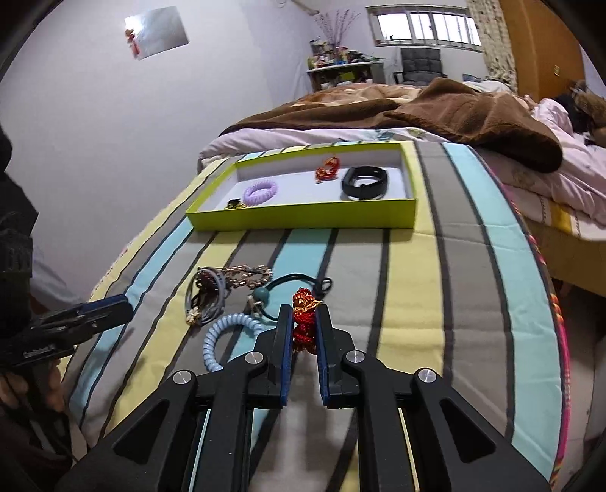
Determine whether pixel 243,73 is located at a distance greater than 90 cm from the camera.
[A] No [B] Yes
B
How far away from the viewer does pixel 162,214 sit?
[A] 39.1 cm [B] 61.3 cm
A
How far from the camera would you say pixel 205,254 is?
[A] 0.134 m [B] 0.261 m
B
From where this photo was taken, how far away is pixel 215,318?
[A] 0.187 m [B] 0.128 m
A
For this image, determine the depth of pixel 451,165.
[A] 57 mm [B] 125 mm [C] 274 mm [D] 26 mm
C
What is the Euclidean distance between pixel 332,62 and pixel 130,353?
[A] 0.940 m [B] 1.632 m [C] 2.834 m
C
